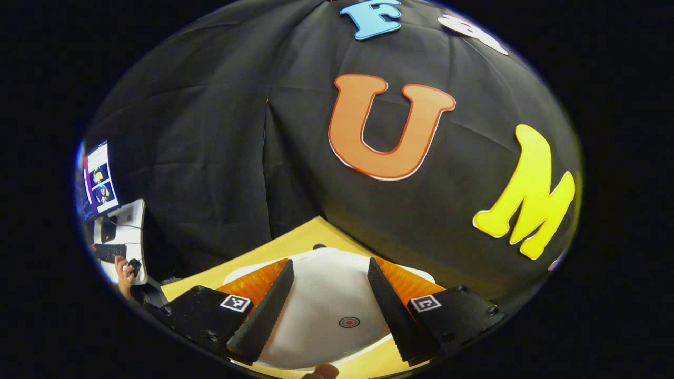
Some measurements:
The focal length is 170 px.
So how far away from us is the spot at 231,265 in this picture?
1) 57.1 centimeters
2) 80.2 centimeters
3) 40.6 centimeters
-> 3)
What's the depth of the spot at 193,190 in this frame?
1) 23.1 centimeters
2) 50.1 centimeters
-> 2)
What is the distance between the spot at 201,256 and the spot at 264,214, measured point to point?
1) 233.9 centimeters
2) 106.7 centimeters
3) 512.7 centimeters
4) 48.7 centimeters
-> 4)
